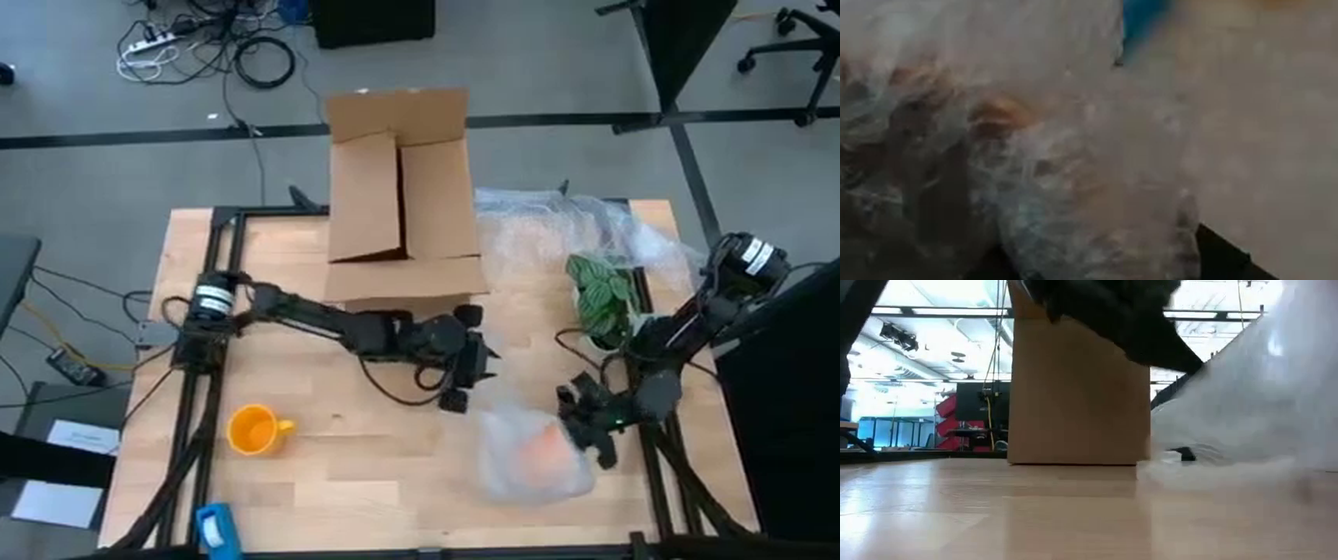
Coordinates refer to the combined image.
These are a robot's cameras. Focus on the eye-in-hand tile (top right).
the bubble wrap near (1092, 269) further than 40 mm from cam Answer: yes
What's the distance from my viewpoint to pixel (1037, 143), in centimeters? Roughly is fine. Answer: approximately 7 cm
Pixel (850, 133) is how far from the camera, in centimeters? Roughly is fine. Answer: approximately 8 cm
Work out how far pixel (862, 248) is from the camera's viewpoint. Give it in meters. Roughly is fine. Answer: approximately 0.09 m
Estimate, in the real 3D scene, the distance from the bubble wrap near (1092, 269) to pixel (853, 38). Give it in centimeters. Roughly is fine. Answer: approximately 5 cm
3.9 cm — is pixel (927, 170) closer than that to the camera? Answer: no
